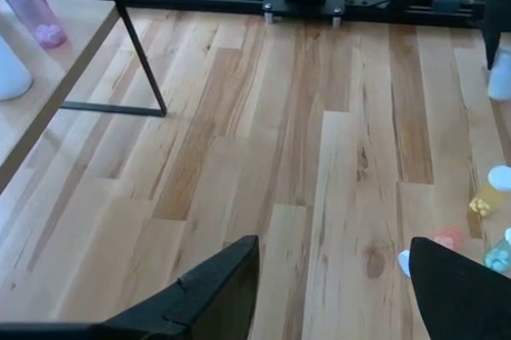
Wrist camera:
Say which of the pink bottle at pixel (41, 11) and the white bottle at pixel (504, 73) is closer to the gripper's fingertips. Tell me briefly. -> The pink bottle.
